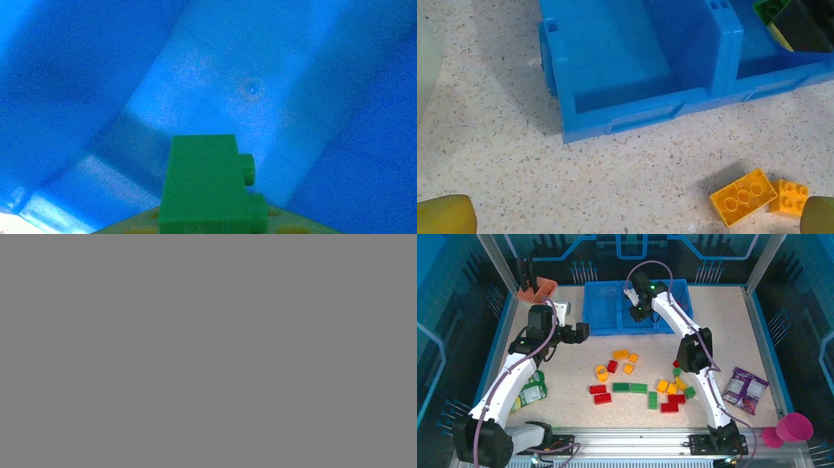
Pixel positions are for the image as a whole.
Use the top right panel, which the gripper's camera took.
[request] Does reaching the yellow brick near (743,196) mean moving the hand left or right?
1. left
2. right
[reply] 2.
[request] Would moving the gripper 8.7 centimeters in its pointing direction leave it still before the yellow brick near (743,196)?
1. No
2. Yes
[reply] 2.
